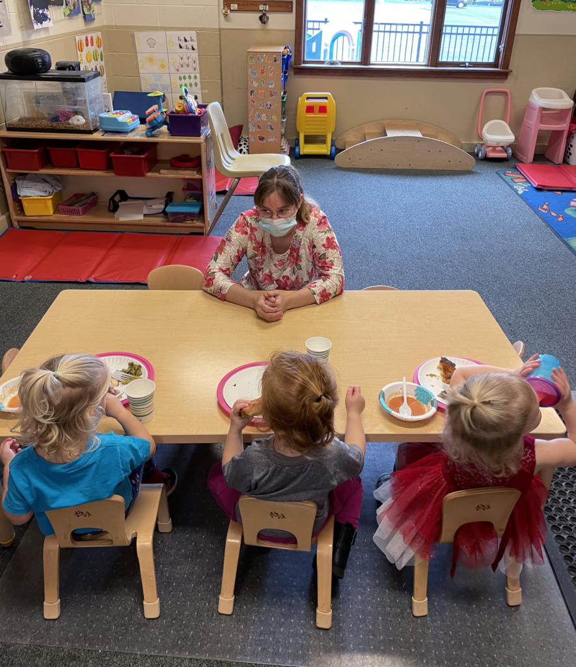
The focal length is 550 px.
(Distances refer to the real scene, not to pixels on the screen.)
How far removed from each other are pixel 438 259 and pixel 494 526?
2532 millimetres

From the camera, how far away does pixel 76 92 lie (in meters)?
3.59

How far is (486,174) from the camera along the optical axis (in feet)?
17.2

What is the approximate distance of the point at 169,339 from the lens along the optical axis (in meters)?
1.69

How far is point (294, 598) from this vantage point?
160cm

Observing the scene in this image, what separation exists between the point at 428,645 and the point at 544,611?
36cm

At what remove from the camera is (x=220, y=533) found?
179 centimetres

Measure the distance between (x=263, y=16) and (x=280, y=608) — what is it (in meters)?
5.21

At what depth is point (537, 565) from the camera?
62.0 inches

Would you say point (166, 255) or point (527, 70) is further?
point (527, 70)

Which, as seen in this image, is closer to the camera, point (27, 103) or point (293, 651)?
point (293, 651)

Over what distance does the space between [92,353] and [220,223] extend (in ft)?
8.96

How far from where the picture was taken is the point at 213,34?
5.21m

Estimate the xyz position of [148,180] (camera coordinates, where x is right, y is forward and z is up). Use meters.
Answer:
(-1.02, 3.99, 1.11)

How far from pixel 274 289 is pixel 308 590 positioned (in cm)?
107

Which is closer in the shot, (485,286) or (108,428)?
(108,428)

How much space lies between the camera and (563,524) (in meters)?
1.82

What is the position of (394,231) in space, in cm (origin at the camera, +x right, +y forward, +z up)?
(80, 410, 76)

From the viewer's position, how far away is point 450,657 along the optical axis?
4.77 ft

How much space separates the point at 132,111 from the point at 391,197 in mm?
2198

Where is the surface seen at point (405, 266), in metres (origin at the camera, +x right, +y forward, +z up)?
(0.77, 3.61, 0.44)

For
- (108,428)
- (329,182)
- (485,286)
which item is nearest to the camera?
(108,428)

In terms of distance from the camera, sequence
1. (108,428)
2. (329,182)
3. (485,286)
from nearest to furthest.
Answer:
(108,428)
(485,286)
(329,182)
